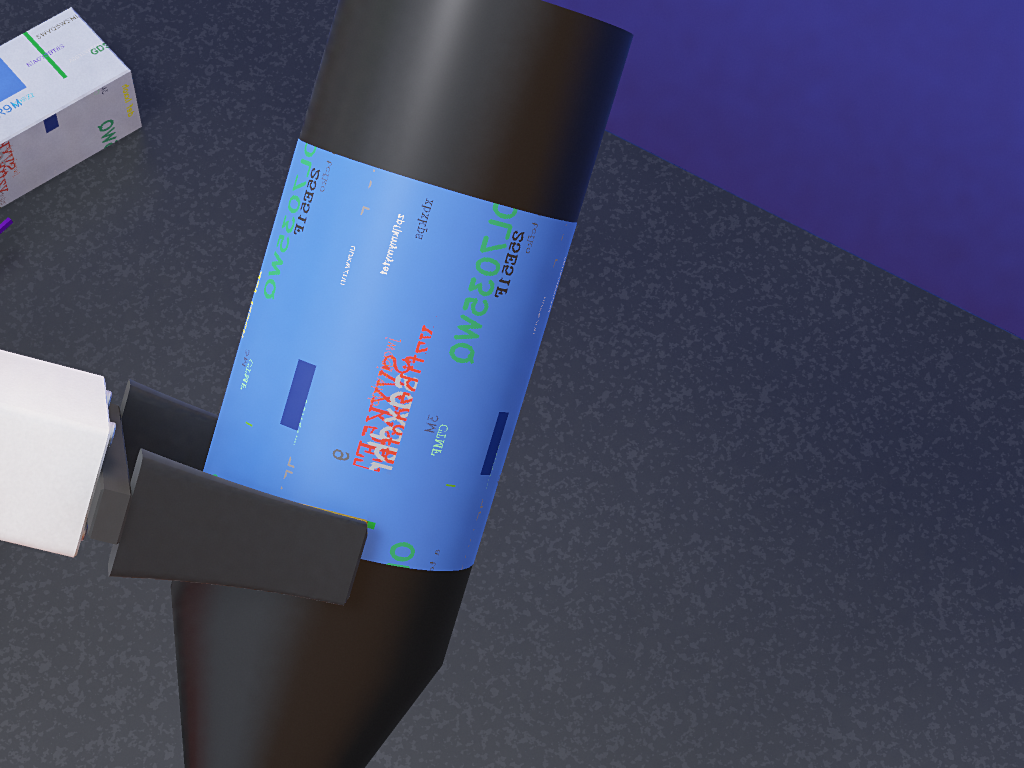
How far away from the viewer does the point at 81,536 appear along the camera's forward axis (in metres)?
0.424

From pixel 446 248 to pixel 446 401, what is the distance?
0.031 metres

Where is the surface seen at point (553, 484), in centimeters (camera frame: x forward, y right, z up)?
(82.7, 1.6, -3.8)

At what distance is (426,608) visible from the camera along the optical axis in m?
0.447

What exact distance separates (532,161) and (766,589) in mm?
401

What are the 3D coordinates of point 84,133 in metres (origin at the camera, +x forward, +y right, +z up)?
(0.896, -0.174, 0.102)

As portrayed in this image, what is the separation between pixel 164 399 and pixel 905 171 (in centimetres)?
61.9

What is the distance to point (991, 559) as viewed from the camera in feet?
2.664

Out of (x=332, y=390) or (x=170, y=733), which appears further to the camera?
(x=170, y=733)

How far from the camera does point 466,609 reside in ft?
2.617

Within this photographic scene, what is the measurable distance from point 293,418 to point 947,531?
43.7 cm

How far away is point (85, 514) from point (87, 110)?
49.1 centimetres

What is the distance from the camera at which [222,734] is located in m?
0.451

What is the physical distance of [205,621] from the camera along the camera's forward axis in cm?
44.4

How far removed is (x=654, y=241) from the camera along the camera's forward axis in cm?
89.0

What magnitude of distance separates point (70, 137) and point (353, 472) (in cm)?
49.6

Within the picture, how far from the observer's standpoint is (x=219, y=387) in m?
0.848

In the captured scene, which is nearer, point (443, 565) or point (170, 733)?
point (443, 565)

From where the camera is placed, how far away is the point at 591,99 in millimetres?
438

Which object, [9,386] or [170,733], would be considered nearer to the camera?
[9,386]

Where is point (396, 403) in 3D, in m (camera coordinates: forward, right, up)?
(0.432, -0.023, -0.004)
